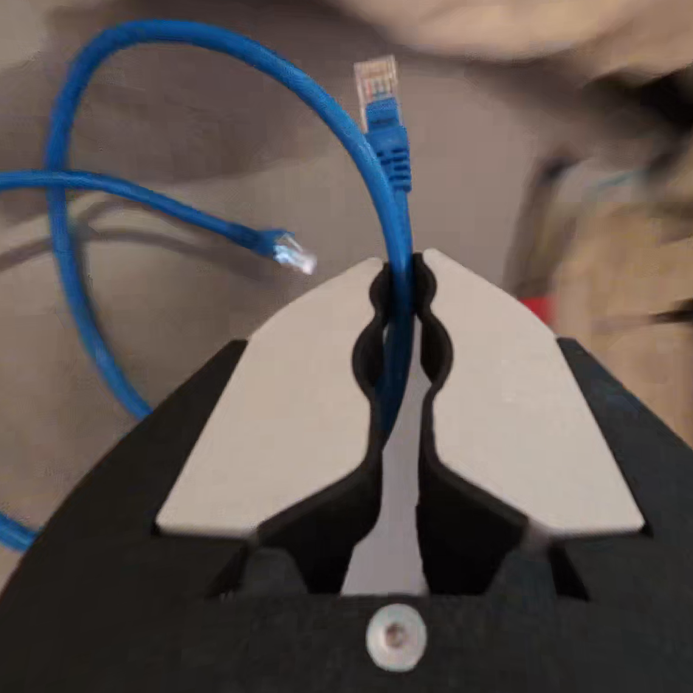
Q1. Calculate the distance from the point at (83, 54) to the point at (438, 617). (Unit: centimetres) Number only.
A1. 18.4

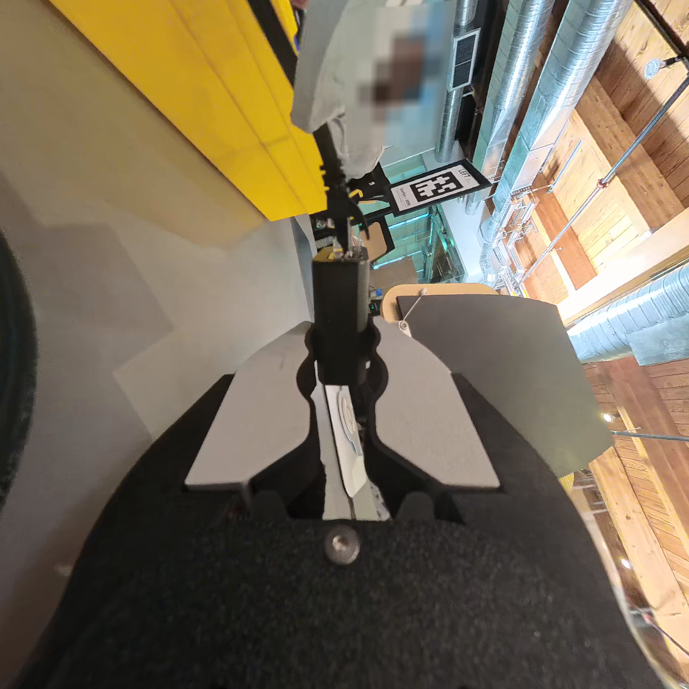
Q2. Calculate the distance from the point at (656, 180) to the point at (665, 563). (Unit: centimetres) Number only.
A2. 472.8

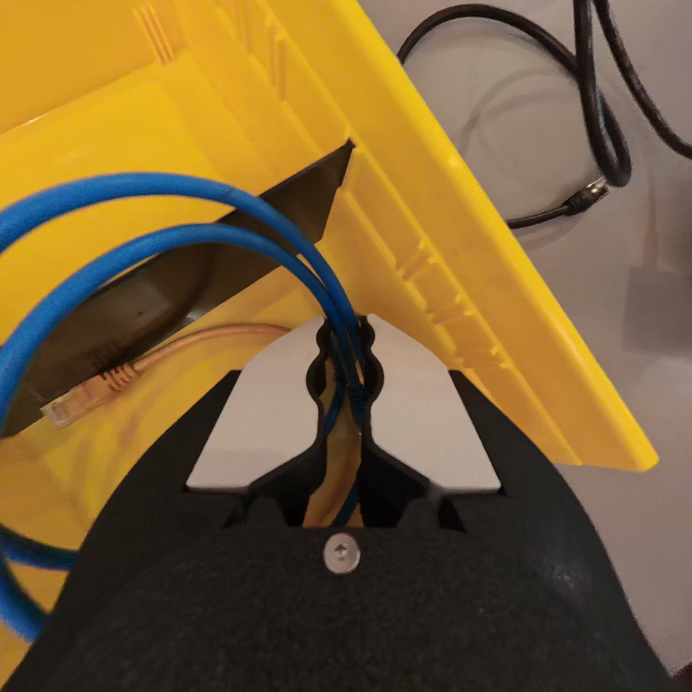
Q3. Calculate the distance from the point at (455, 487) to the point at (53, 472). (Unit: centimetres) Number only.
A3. 19.3

